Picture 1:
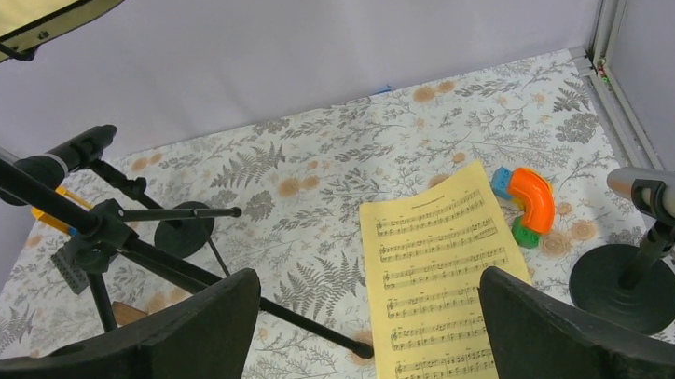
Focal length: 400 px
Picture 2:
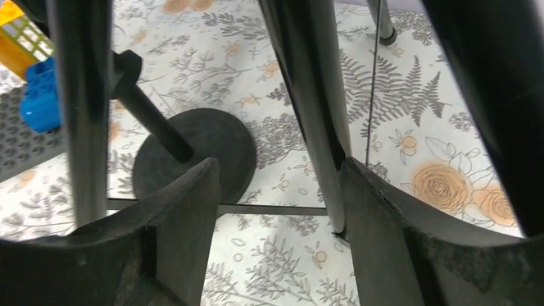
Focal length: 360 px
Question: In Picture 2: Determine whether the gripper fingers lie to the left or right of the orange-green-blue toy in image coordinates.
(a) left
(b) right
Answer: (b) right

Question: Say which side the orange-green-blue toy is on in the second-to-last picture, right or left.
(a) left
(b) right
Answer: (b) right

